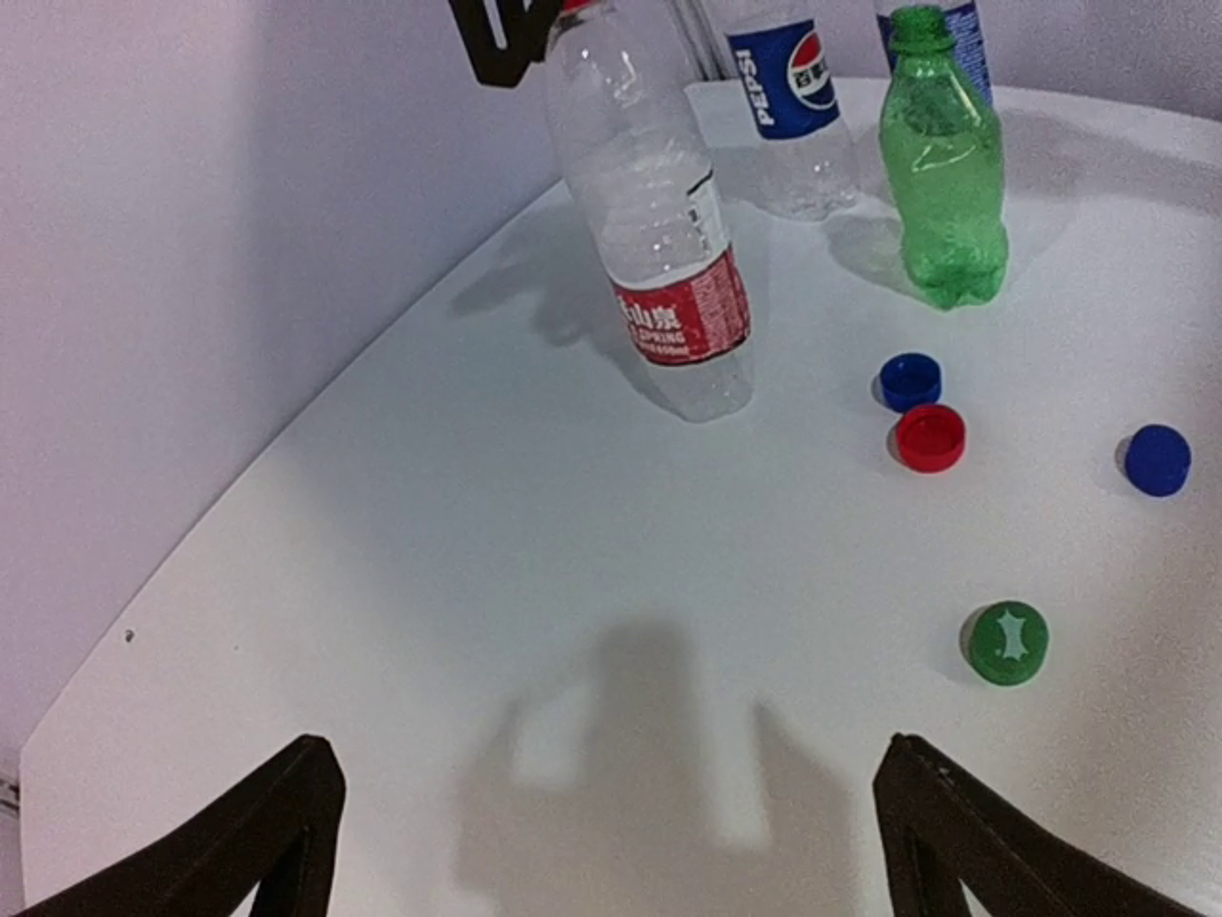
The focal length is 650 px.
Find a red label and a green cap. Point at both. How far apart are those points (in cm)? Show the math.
Red label: at (694, 319), depth ≈ 28.8 cm
Green cap: at (1007, 648), depth ≈ 19.0 cm
Difference in the image plane ≈ 16.2 cm
Depth difference = 28.8 - 19.0 = 9.8 cm
Total distance = √(difference in the image plane² + depth difference²) = √(16.2² + 9.8²) = 18.9 cm
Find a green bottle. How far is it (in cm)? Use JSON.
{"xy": [940, 132], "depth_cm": 24.3}
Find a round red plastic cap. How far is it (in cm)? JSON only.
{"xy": [930, 438], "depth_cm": 26.4}
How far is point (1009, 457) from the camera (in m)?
0.247
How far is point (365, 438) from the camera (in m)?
0.477
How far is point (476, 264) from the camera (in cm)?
59.5
